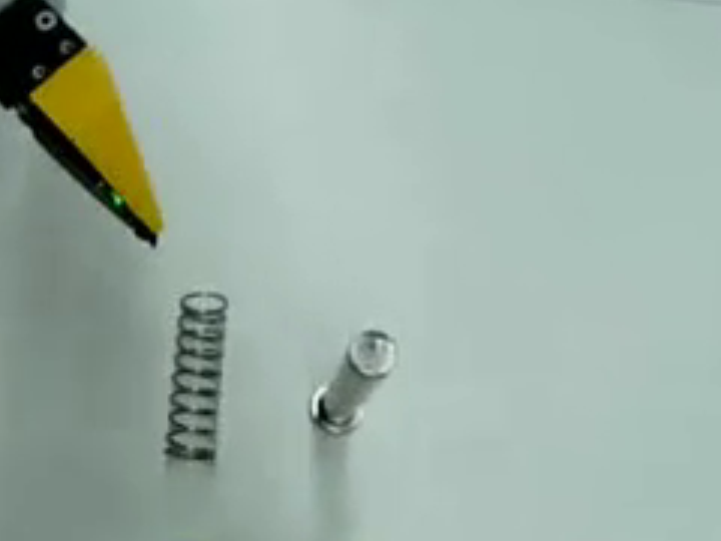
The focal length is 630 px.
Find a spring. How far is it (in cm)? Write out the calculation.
Location: (199, 311)
Edges: (190, 457), (203, 292)
Size in the image = √((203 - 190)² + (457 - 292)²) = 166 px
True size ≈ 5.5 cm
Distance = focal length · true size / size in the image = 630 · 5.5 / 166 = 20.9 cm
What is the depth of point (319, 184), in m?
0.236
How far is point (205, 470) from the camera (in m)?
0.186
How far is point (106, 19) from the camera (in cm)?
27.0
